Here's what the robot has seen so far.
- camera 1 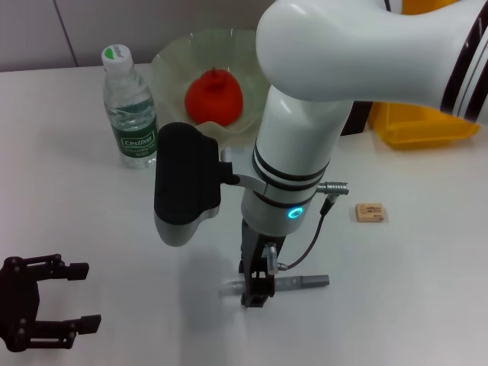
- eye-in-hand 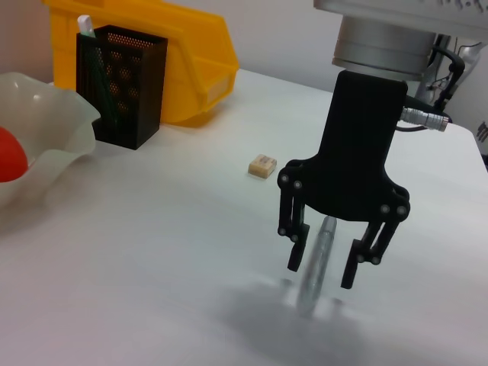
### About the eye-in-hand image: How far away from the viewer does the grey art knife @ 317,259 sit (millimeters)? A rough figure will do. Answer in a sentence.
Measured from the camera, the grey art knife @ 317,259 is 377 mm away.

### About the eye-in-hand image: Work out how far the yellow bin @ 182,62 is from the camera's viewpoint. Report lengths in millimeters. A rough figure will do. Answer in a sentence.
From where the picture was taken, the yellow bin @ 182,62 is about 526 mm away.

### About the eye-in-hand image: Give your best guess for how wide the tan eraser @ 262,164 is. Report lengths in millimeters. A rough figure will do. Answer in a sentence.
A gripper closing on the tan eraser @ 262,164 needs an opening of about 28 mm.

